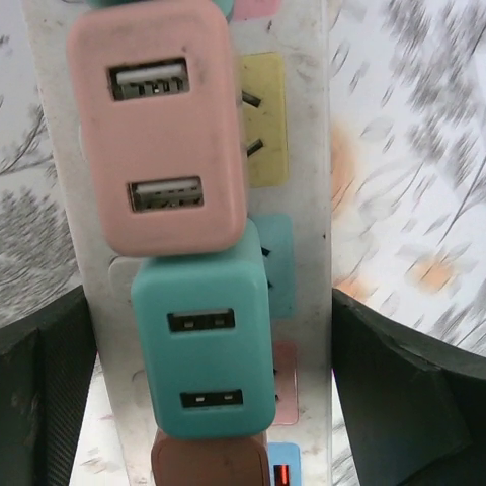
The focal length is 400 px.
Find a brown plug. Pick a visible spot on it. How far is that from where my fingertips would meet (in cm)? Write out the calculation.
Where the fingertips would meet: pixel (211, 293), depth ≈ 14.9 cm
Brown plug: pixel (210, 461), depth ≈ 10.0 cm
Ahead = object depth − fingertip depth = 10.0 − 14.9 = -4.9 cm
Right of the fingertips ≈ -0.1 cm
Down from the fingertips ≈ 3.7 cm
Straight-line distance = √(ahead² + right² + down²) = √((-4.9)² + (-0.1)² + 3.7²) = 6.1 cm
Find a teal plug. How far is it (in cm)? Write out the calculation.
Position in the image: (203, 345)
Opposite edges: (193, 256), (225, 437)
Size in the image = √((225 − 193)² + (437 − 256)²) = 184 px
True size ≈ 4.5 cm
Depth = focal length × true size ÷ size in the image = 400 × 4.5 ÷ 184 = 9.8 cm
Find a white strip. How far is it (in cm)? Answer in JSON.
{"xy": [307, 152], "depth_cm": 10.7}
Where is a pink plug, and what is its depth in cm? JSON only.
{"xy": [156, 127], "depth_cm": 7.7}
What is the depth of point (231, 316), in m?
0.09
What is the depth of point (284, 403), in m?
0.13
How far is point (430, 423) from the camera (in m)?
0.07
